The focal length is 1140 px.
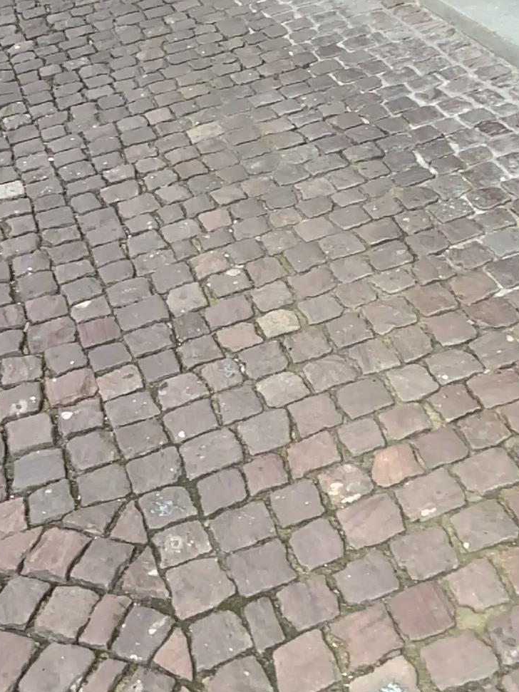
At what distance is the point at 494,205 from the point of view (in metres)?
2.82

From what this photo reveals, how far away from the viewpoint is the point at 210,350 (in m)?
2.55

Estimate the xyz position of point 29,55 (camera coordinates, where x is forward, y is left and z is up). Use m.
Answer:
(4.15, 0.85, 1.07)

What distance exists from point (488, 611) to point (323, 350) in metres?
0.78

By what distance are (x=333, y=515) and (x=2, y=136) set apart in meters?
2.06

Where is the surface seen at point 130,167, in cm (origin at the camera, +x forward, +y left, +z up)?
(331, 38, 52)

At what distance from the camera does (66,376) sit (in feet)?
8.38

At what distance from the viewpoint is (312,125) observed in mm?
3350

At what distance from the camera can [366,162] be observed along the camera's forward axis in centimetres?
311

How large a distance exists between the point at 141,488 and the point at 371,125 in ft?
4.95

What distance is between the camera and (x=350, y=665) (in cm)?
183

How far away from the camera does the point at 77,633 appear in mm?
1967

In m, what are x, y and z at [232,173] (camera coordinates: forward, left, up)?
(3.18, 0.08, 0.48)

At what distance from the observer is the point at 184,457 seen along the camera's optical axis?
7.50ft

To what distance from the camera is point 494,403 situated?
2.24m
